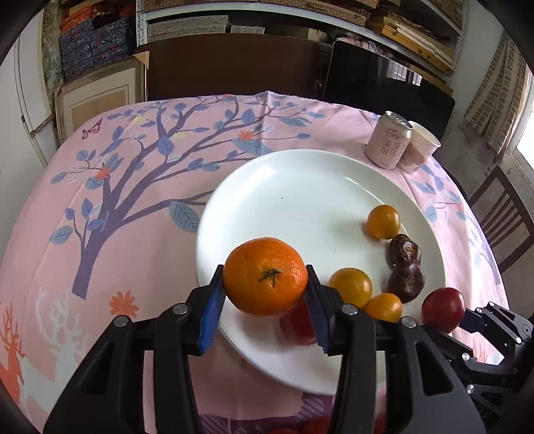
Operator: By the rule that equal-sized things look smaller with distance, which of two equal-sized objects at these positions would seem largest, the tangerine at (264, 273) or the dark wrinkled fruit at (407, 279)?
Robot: the tangerine
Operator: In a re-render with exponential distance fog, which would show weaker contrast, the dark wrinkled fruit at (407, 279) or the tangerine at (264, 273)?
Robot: the dark wrinkled fruit
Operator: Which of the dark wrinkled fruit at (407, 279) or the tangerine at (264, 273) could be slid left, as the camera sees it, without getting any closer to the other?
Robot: the tangerine
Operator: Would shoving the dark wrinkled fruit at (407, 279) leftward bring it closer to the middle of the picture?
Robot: yes
